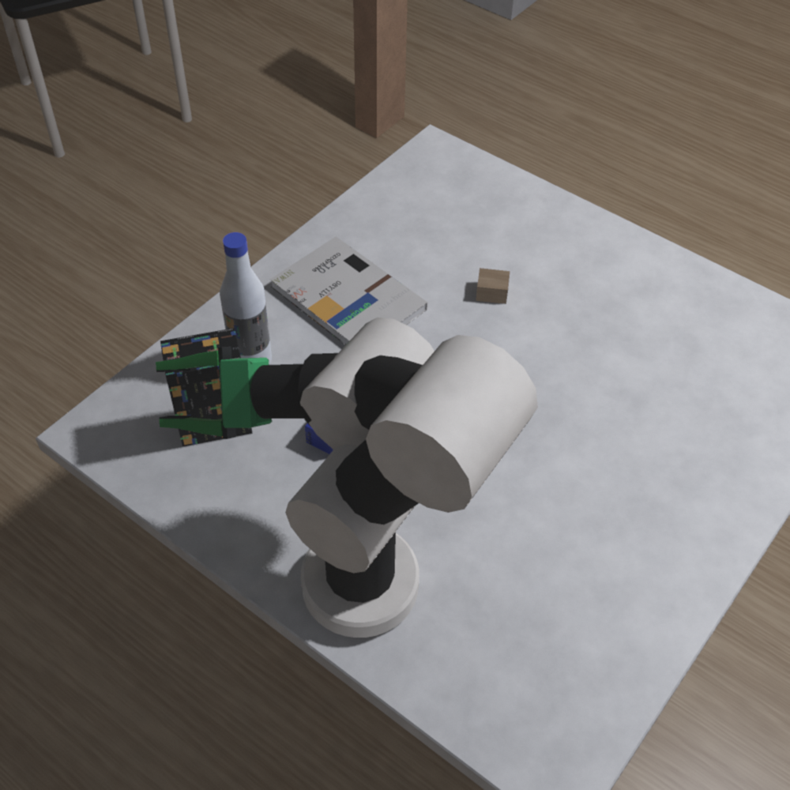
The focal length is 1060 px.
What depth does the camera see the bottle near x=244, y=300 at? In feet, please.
4.6
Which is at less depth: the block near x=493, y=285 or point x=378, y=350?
point x=378, y=350
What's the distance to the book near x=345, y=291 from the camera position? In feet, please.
5.3
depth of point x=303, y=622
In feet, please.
4.2
